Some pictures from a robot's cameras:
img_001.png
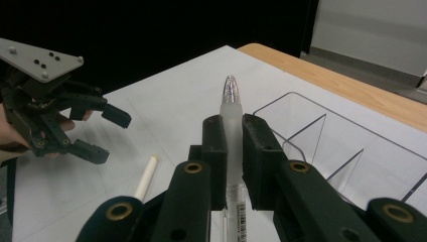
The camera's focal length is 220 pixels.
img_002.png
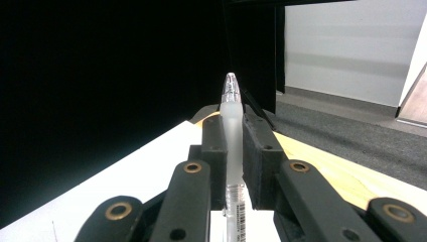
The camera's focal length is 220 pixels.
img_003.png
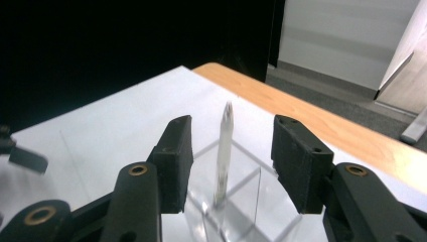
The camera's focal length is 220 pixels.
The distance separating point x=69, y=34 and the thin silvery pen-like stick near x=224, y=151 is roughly 87.5 centimeters.
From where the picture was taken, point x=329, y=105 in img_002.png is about 158.4 centimeters away.
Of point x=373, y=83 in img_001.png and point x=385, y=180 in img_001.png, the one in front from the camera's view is point x=385, y=180 in img_001.png.
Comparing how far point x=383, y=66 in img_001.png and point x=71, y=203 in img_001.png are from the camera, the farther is point x=383, y=66 in img_001.png.
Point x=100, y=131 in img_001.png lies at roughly 37.6 centimeters from the camera.
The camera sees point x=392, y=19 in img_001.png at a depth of 129.7 centimeters.
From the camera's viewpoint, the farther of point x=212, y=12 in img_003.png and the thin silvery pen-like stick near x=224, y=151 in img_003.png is point x=212, y=12 in img_003.png.
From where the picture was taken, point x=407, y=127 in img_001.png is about 30.7 centimeters away.
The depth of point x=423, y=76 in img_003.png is 164.5 centimeters.
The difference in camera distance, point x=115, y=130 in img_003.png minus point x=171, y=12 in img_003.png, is -68.1 centimeters.
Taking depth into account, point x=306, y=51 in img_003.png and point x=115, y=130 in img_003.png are 163.0 centimeters apart.
